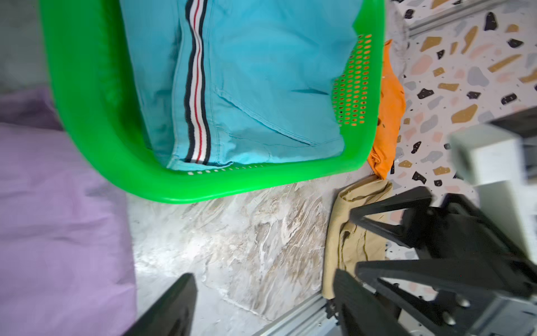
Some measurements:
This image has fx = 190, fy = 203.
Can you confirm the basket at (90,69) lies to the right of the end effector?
nope

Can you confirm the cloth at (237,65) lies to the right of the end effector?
nope

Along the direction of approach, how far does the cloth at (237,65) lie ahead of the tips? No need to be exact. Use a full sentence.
Projected onto the approach axis, the distance from the fingertips to the cloth at (237,65) comes to 17cm.

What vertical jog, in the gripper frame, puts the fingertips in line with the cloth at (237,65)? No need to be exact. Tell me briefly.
The gripper should go 9cm up.

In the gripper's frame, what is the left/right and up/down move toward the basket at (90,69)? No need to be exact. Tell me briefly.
Shift 9cm left and 9cm up.

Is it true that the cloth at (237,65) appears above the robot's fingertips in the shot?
Yep.

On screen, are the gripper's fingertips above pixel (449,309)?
Yep.

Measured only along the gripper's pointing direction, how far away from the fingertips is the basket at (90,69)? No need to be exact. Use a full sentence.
The approach-axis offset between the TCP and the basket at (90,69) is 5cm.

